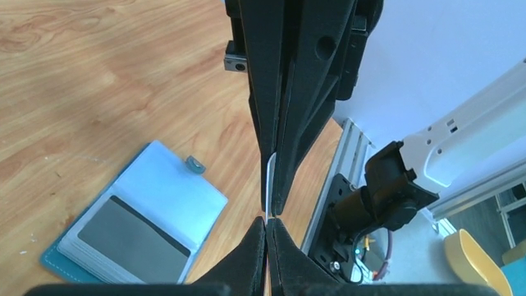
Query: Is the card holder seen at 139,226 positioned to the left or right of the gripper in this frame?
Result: Left
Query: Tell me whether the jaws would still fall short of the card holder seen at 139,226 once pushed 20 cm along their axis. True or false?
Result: False
